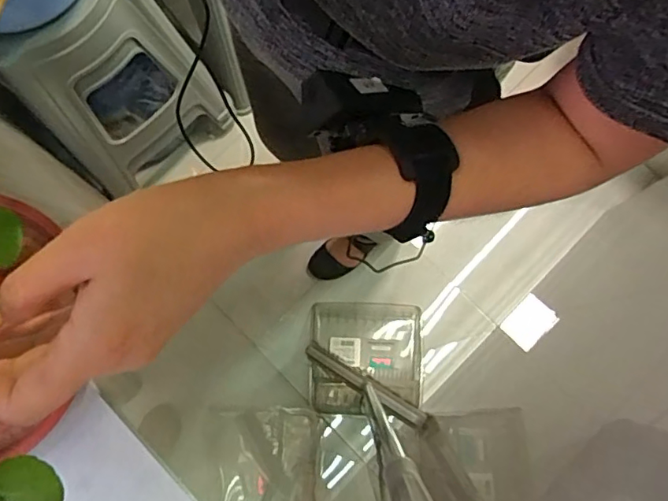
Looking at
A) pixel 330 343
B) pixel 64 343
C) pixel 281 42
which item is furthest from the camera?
pixel 330 343

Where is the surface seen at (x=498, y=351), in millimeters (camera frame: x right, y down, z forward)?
(380, 235, 1258)

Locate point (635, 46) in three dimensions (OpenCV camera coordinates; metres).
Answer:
(0.130, -0.088, 0.235)

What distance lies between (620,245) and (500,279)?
35.3cm

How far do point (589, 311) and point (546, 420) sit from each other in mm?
283

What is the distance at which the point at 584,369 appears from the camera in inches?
48.26

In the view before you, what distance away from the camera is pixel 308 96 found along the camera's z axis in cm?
29.9

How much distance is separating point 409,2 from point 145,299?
20.9cm

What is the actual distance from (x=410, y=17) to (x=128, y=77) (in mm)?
868

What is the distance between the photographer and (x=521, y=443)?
1.25 m

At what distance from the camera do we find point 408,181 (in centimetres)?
26.3

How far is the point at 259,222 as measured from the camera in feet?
0.76

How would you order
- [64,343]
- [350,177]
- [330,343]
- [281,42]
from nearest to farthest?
1. [64,343]
2. [350,177]
3. [281,42]
4. [330,343]

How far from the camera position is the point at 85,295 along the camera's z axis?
0.21 metres

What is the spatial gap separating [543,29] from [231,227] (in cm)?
17.9

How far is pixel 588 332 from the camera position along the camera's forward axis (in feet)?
4.21

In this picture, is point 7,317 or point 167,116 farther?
point 167,116

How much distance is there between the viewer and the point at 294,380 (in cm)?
124.2

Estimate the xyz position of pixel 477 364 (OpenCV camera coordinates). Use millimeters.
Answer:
(330, 261, 1245)

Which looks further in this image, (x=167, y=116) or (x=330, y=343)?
(x=330, y=343)

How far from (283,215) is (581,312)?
127.5cm

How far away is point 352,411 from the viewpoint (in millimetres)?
1202

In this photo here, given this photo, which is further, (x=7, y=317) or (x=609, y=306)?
(x=609, y=306)
